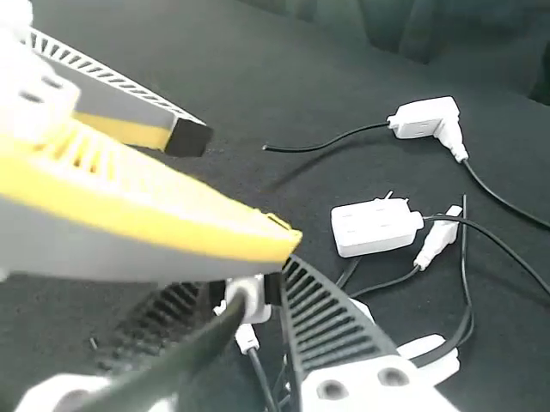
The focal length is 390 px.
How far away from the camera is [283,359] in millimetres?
215

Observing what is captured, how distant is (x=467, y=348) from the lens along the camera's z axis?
223mm

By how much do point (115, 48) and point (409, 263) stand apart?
38.6 centimetres

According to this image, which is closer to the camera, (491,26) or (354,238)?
(354,238)

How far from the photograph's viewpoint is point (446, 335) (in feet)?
0.748

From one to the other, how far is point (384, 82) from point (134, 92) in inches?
13.47

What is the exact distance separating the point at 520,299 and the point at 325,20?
396 millimetres

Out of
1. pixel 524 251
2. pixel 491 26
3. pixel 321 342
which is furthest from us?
pixel 491 26

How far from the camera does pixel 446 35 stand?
45.0cm

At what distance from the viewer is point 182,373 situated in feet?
0.263

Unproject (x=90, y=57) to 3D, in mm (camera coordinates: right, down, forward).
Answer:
(-195, -156, 428)

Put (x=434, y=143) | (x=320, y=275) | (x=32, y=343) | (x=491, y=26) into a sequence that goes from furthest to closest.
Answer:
(x=491, y=26)
(x=434, y=143)
(x=32, y=343)
(x=320, y=275)

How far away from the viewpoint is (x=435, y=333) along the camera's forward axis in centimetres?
22.9

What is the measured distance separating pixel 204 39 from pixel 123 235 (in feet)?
1.475

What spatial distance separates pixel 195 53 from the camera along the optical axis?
0.440m

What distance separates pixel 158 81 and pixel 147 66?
0.034 m

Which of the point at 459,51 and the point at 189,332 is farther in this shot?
the point at 459,51

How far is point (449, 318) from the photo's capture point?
0.235 meters

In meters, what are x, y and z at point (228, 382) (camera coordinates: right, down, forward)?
(-0.022, 0.095, 0.205)

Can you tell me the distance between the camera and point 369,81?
0.414 m

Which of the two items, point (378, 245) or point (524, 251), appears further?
point (524, 251)

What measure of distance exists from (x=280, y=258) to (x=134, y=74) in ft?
1.230

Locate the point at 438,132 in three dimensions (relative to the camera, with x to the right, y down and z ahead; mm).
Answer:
(149, -60, 346)
